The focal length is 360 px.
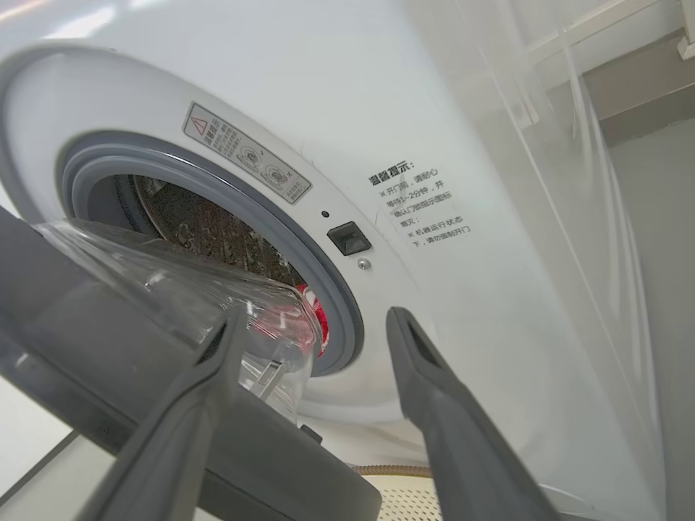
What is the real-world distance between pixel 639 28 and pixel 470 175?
873mm

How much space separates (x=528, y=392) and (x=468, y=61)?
0.21 m

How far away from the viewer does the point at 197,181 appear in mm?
224

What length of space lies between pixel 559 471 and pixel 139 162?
0.44 metres

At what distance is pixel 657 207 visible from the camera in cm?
60.0

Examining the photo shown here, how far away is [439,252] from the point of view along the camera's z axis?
0.18 meters

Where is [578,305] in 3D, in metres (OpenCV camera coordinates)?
(0.123, 0.024, 0.203)

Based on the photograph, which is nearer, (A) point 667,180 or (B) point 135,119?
(B) point 135,119

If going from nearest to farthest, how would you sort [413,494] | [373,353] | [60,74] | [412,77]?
[412,77] < [60,74] < [373,353] < [413,494]

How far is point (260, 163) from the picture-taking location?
0.655 feet

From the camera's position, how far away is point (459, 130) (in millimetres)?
135

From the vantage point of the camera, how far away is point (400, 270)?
22.8cm

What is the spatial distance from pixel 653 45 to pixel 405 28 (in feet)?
3.05

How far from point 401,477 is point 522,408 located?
259 mm

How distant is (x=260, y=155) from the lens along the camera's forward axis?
0.644 ft

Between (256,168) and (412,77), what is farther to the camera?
(256,168)

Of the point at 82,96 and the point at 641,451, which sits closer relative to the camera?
the point at 82,96

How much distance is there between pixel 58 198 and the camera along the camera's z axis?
0.31 meters

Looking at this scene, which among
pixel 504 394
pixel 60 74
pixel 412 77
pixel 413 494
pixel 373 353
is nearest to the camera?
pixel 412 77

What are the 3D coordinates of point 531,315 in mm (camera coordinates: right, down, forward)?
(95, 29, 195)

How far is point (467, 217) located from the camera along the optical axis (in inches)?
6.34

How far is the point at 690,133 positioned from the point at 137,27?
857 millimetres

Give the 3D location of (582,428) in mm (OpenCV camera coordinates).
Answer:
(165, 119, 265)
